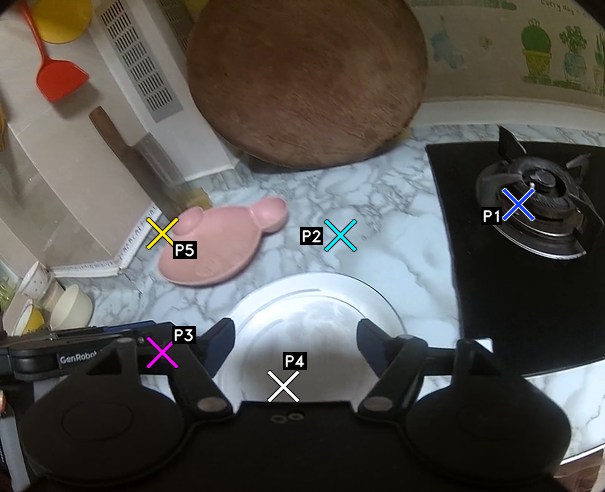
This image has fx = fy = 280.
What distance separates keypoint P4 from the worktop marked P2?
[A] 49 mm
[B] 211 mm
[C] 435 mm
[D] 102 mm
B
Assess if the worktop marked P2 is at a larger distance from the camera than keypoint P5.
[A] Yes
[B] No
B
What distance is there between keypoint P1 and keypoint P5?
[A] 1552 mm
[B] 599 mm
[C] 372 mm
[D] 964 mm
B
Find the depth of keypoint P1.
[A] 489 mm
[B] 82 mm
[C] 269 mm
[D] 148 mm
C
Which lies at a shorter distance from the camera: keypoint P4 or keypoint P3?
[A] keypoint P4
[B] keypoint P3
B
